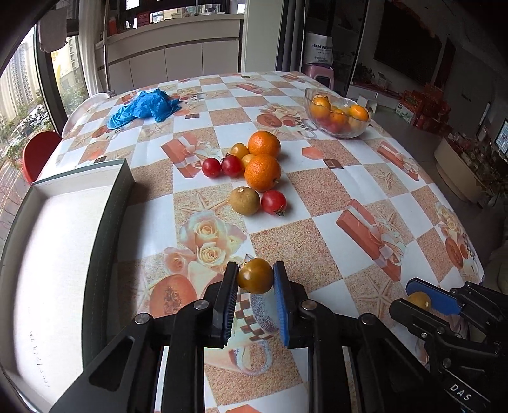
Query: What depth would a depth sensor at the camera report for the tomato at (274, 204)? Round it.
Result: 17 cm or so.
Query: How far should the jaws open to grab the tomato at (274, 204)? Round it.
Result: The tomato at (274, 204): about 2 cm.
Query: Find the distance between the orange fruit at (263, 171) and the camera. Round it.
Result: Roughly 18 cm from the viewpoint.
